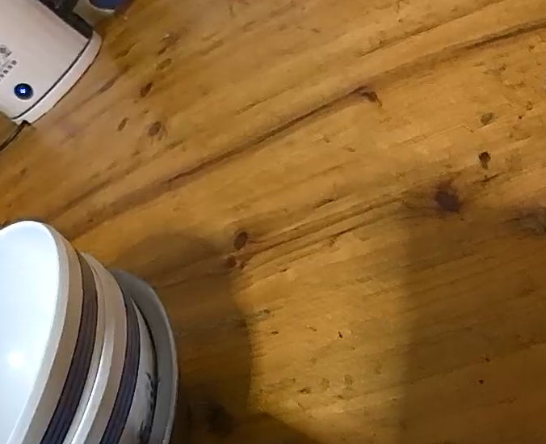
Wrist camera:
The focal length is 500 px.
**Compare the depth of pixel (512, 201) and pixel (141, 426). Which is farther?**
Pixel (512, 201)

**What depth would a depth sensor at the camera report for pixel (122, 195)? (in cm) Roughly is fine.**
About 29 cm

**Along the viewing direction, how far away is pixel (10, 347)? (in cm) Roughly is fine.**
About 15 cm

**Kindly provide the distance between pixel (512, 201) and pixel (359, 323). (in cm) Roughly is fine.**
About 7 cm

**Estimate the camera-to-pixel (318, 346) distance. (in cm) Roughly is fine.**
About 16 cm

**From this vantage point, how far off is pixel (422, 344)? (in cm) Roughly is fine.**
About 15 cm

